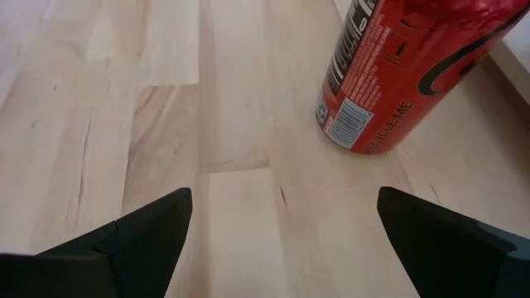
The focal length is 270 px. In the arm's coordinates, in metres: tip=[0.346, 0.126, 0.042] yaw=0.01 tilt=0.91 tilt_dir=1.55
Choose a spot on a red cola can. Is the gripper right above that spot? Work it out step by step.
Red cola can: pixel (412, 44)
Where the gripper would land: (277, 232)
Offset right in the image ≈ 0.052 m
Offset up in the image ≈ 0.056 m
Image right, in the arm's axes = (cos(yaw), sin(yaw)) = (cos(0.01), sin(0.01)) = (1.000, 0.010)
Image up, in the arm's axes = (-sin(yaw), cos(yaw)) = (-0.010, 1.000)
Move = offset right × image right + offset up × image up = 0.052 × (1.000, 0.010) + 0.056 × (-0.010, 1.000) = (0.051, 0.057) m
Goal = tip + move = (0.346, 0.126) + (0.051, 0.057) = (0.397, 0.183) m
Length of the move = √(0.051² + 0.057²) = 0.076 m
Lined up (within 0.02 m)? 0.076 ≥ 0.02, so no
